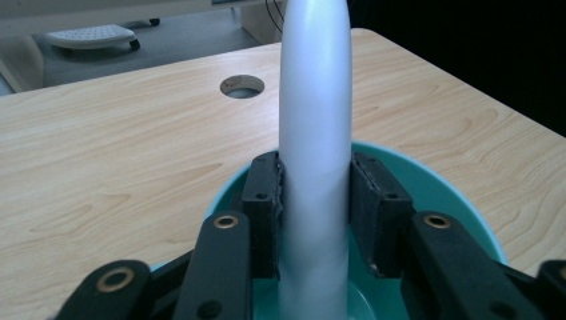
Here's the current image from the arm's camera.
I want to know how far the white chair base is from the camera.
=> approx. 151.6 centimeters
